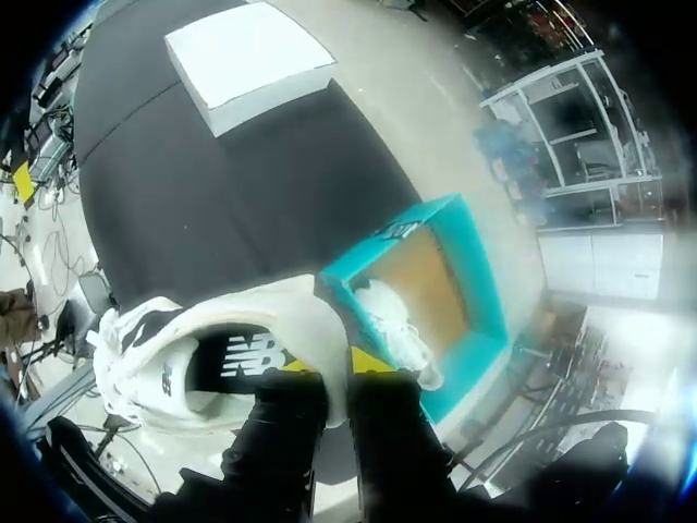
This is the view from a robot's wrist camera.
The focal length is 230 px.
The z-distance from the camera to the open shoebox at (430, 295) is 20.9 inches.
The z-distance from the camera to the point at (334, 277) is 13.3 inches.
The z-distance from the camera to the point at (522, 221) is 71.4 inches.
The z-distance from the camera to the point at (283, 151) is 16.6 inches.
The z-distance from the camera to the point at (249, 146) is 15.7 inches.
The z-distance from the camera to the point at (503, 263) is 67.8 inches.
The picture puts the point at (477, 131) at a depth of 61.8 inches.
